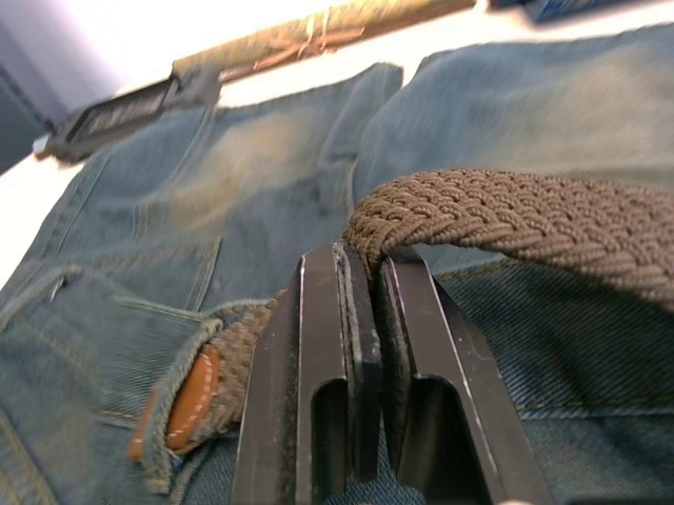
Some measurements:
**nearer the camera? the point at [354, 123] or the point at [337, 332]**
The point at [337, 332]

**What is the depth value of the point at [539, 184]?**
81 millimeters

**Can you tell how far the point at [628, 33] is from the camera?**
253 millimeters

**Is the point at [5, 409] less than 400 millimeters away from where the picture was taken? (yes/no)**
Yes

**Distance from camera to the point at [337, 62]: does it exceed 1000 millimeters? (yes/no)**
No

